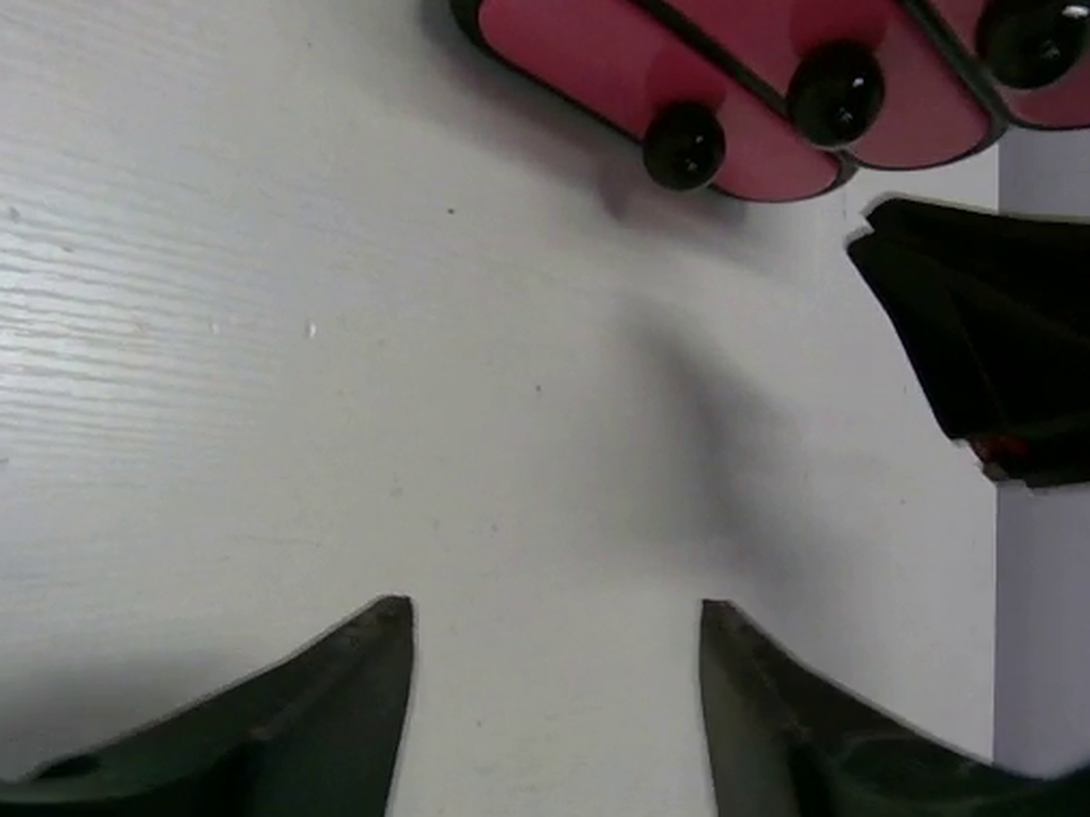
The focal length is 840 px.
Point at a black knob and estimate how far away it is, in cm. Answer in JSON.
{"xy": [838, 84], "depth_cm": 25.5}
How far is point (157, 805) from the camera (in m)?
0.062
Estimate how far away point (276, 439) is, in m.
0.231
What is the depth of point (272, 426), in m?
0.231
